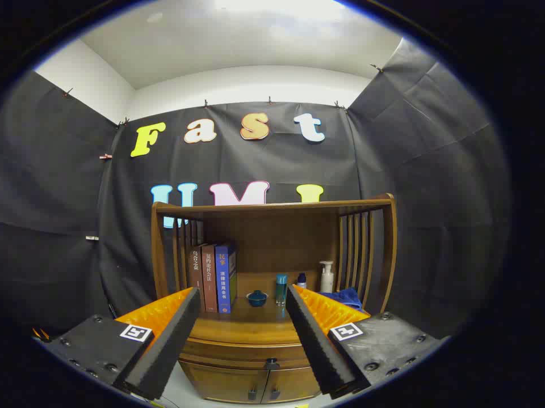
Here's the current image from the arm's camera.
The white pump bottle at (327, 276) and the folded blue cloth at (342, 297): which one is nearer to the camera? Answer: The folded blue cloth.
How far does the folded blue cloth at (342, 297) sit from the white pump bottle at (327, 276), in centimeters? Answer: Approximately 12.1 cm.
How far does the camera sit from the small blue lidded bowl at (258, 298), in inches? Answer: Approximately 21.5 in.
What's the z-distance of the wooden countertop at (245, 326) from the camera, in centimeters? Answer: Approximately 41.1 cm.
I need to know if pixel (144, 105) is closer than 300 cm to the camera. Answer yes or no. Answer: Yes.
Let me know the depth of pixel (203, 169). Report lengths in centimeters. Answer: Approximately 107.8 cm.
